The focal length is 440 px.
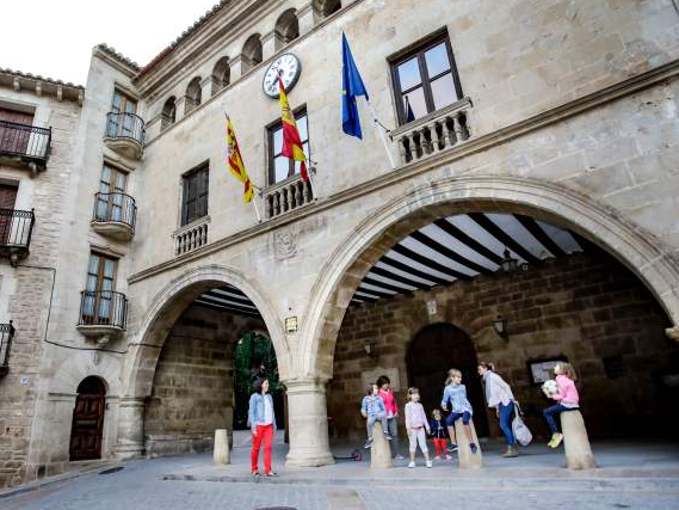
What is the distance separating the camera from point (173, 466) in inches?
367

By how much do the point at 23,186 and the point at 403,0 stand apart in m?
10.7

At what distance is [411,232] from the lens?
25.7ft

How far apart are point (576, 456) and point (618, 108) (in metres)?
4.38

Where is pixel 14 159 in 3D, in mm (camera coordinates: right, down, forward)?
(-8755, -2571, 10918)

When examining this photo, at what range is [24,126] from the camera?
36.9 feet

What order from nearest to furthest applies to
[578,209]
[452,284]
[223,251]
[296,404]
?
[578,209]
[296,404]
[223,251]
[452,284]

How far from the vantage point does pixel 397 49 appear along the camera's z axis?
336 inches

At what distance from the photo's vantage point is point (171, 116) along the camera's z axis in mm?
13697

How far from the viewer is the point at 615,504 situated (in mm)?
4329

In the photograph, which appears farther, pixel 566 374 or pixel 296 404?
pixel 296 404

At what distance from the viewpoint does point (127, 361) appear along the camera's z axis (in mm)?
11267

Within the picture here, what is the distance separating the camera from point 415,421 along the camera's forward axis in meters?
7.42

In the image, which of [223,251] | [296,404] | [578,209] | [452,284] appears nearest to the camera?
[578,209]

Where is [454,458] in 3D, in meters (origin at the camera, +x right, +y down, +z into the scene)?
(1.94, 3.51, 8.13)

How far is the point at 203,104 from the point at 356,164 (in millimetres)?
6025

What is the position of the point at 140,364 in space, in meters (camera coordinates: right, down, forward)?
(-5.22, 2.86, 11.15)

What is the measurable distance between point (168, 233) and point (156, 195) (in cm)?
161

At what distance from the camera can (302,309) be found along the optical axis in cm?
823

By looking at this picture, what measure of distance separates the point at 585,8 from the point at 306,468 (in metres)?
8.19

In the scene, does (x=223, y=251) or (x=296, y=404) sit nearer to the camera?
(x=296, y=404)

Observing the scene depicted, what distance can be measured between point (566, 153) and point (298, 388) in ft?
18.2
